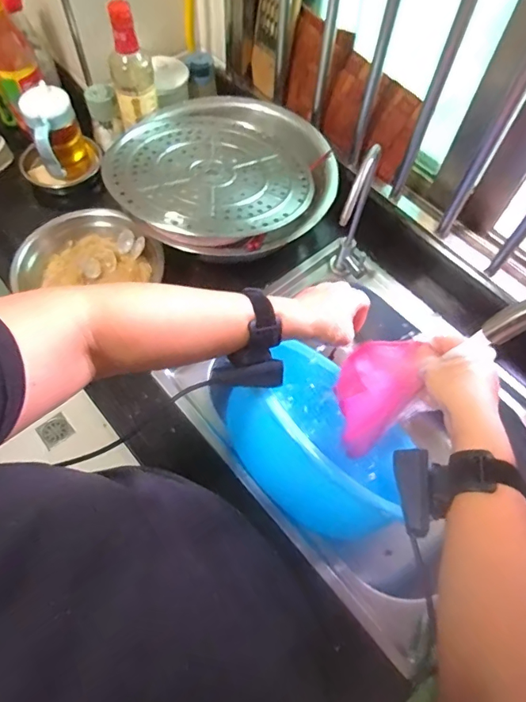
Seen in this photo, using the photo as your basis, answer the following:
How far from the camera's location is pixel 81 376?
0.36 meters

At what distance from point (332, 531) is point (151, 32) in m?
0.92

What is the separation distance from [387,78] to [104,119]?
0.48m

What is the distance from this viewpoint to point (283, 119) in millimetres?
797

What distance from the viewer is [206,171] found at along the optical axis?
71.7cm

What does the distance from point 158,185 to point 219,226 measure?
0.390 ft

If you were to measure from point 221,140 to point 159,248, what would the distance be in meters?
0.21

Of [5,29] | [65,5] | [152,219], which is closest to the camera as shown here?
[152,219]

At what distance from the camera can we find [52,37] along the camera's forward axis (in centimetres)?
84.7

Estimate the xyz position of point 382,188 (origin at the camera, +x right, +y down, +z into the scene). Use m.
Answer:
(0.202, -0.276, 0.789)

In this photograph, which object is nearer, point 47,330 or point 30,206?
point 47,330

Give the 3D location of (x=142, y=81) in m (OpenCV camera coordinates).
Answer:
(-0.194, -0.436, 0.752)

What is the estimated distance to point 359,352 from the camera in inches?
23.34

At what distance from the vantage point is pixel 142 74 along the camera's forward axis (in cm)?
74.4

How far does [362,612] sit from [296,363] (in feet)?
1.26

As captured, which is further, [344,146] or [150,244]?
[344,146]

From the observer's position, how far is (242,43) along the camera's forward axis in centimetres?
83.3

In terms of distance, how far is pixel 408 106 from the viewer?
2.319 ft

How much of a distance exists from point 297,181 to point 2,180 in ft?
1.74

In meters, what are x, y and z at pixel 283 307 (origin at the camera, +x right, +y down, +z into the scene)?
(0.021, -0.043, 0.466)

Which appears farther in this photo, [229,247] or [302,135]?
[302,135]

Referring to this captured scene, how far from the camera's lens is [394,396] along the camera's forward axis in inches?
21.47

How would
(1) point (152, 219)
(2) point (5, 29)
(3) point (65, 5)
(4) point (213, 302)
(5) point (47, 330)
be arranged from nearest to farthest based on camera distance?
(5) point (47, 330) < (4) point (213, 302) < (1) point (152, 219) < (2) point (5, 29) < (3) point (65, 5)
